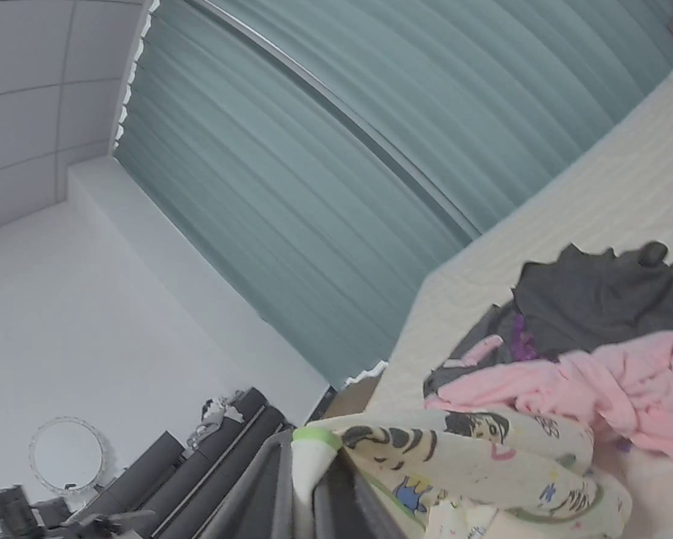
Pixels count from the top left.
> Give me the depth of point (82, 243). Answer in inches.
About 84 in.
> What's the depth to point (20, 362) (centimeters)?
It's roughly 140 cm from the lens.
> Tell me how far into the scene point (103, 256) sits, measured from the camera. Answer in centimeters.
Approximately 218 cm.
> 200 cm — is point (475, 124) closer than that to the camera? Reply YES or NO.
YES.
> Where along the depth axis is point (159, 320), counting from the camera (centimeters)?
Somewhere near 222 cm.
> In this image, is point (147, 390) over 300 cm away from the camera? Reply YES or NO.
NO.
